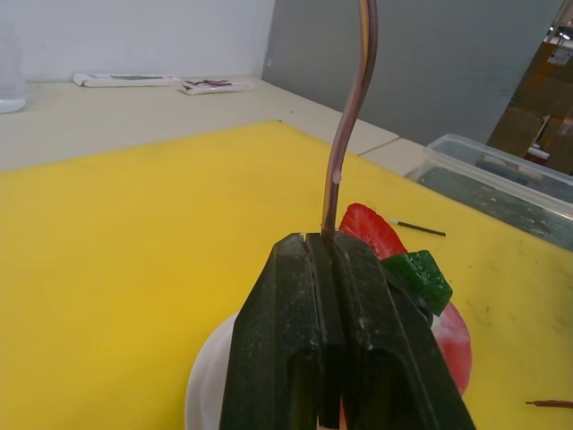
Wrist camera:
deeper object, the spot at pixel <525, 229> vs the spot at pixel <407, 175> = spot at pixel <407, 175>
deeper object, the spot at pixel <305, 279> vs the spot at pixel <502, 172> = spot at pixel <502, 172>
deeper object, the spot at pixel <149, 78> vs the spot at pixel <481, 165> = spot at pixel <149, 78>
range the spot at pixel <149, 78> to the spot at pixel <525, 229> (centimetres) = 61
